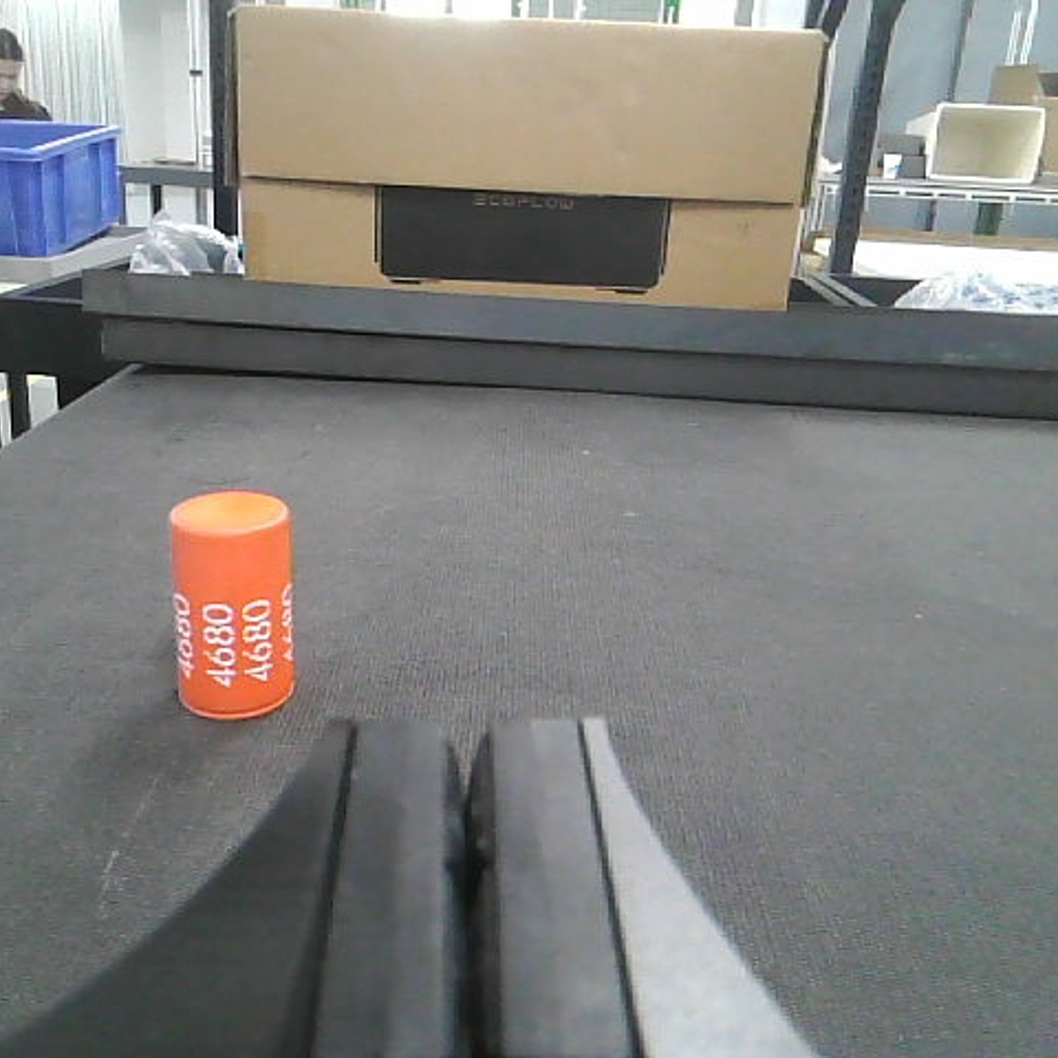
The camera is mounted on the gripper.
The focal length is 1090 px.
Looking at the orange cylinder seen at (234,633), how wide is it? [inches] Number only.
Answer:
1.7
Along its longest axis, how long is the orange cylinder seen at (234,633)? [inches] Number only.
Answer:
3.5
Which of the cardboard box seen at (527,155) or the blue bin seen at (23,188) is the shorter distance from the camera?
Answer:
cardboard box
